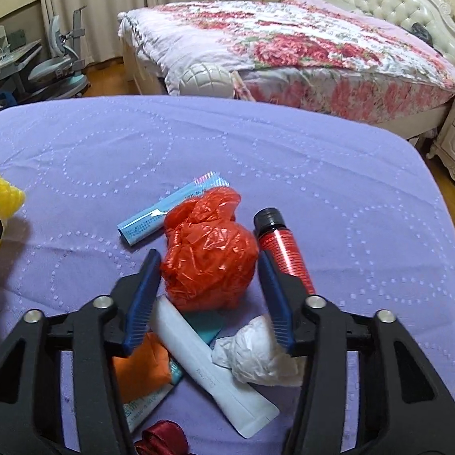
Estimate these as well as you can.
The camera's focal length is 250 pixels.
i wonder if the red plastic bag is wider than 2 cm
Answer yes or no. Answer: Yes.
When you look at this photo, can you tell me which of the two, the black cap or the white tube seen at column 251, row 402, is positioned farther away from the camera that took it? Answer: The black cap is the more distant one.
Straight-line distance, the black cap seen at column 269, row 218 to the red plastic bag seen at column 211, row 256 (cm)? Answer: It comes to 5.8 cm.
